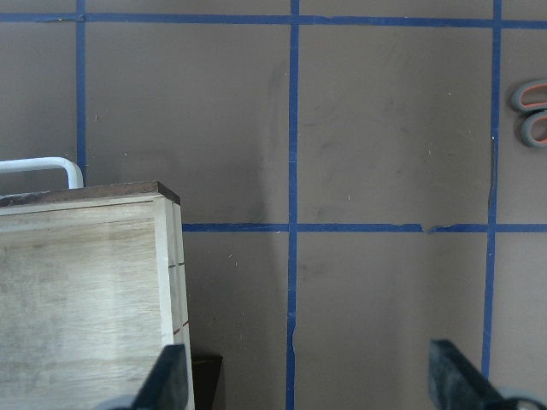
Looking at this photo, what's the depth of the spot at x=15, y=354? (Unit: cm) 34.9 cm.
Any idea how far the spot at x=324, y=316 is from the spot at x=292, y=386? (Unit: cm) 9.3 cm.
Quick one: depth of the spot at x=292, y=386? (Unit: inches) 18.8 in.
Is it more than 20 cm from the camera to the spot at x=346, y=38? Yes.
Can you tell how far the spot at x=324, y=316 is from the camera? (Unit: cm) 47.5 cm.
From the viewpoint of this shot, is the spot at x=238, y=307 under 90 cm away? Yes.
